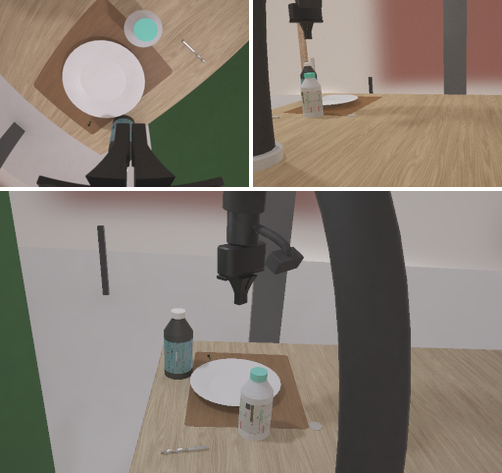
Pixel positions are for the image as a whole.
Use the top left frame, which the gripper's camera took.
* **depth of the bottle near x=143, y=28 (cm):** 16.1
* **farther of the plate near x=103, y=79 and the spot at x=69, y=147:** spot at x=69, y=147
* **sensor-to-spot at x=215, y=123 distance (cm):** 55.6
